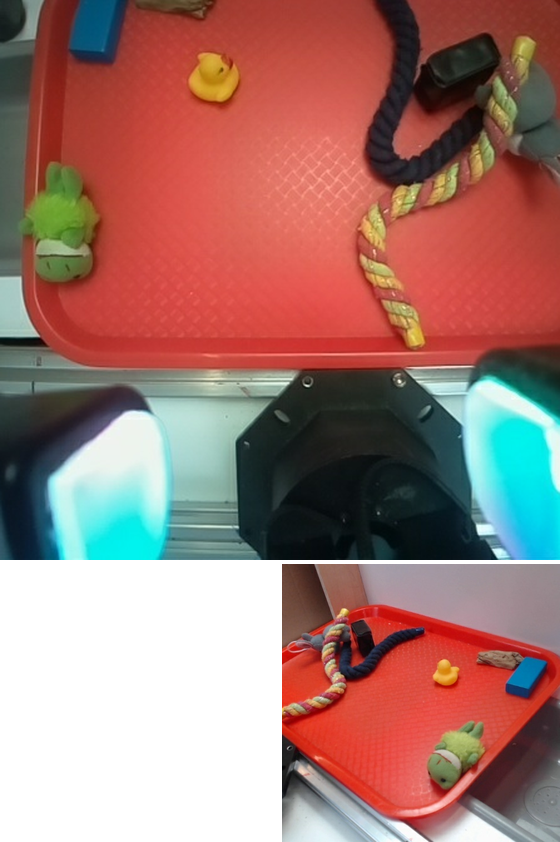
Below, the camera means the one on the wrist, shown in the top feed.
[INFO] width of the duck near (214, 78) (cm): 3.3
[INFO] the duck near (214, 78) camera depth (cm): 27.5
